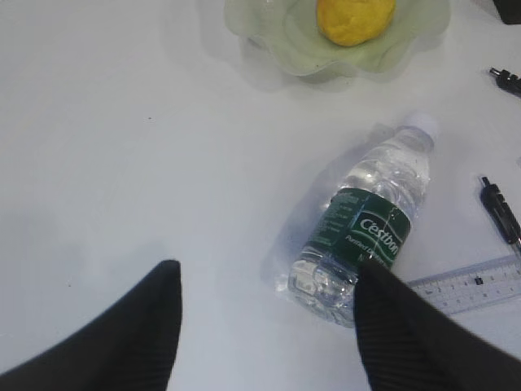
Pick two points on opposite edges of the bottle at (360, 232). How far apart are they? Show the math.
Real size ~ 18.0 cm
Opposite edges: (313, 312), (430, 117)
Apparent size = sqrt((430 - 313)**2 + (312 - 117)**2) = 227 px
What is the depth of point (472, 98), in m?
0.384
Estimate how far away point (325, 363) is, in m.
0.292
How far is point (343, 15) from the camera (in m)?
0.370
